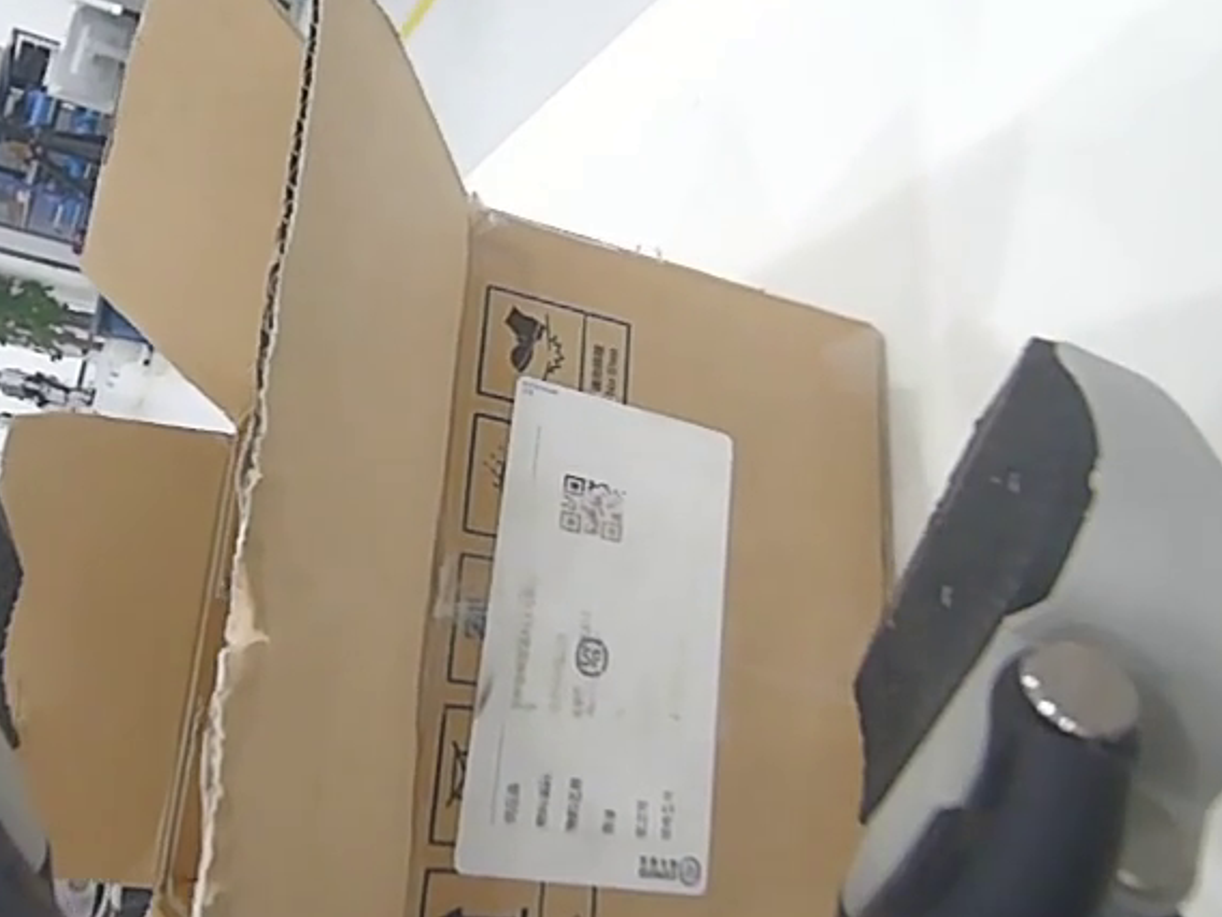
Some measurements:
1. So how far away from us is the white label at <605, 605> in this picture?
Somewhere near 27.5 centimeters.
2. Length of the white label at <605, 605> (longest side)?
Around 12.3 centimeters long.
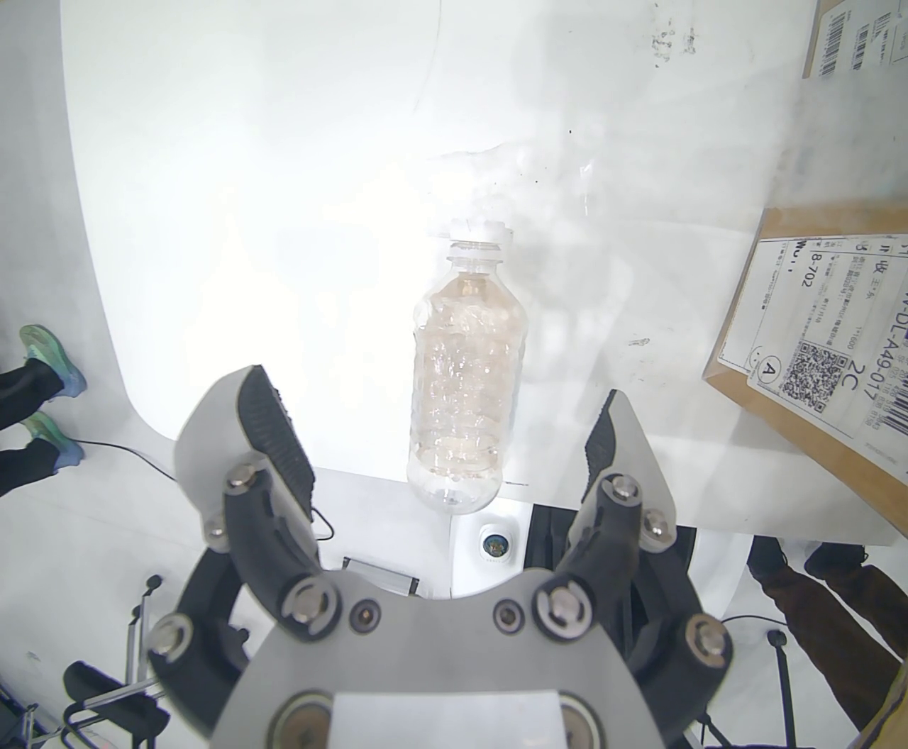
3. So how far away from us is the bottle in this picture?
Somewhere near 18.1 centimeters.
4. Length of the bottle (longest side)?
Around 17.5 centimeters long.
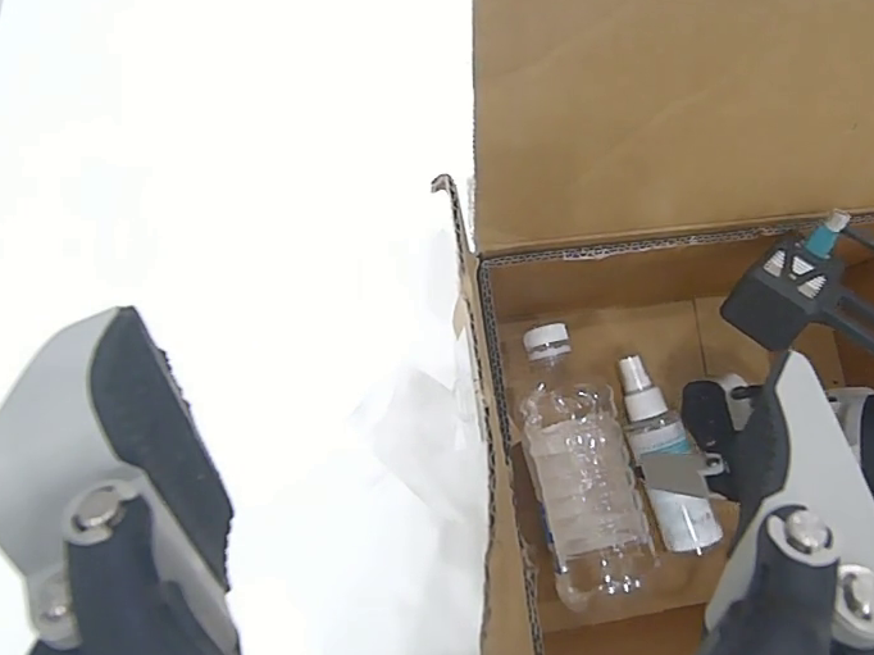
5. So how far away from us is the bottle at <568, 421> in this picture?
Somewhere near 40.0 centimeters.
